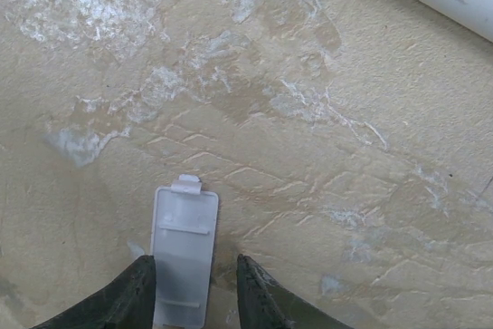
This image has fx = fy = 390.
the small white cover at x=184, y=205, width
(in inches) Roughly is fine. 1
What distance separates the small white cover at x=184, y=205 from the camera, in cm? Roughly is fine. 15
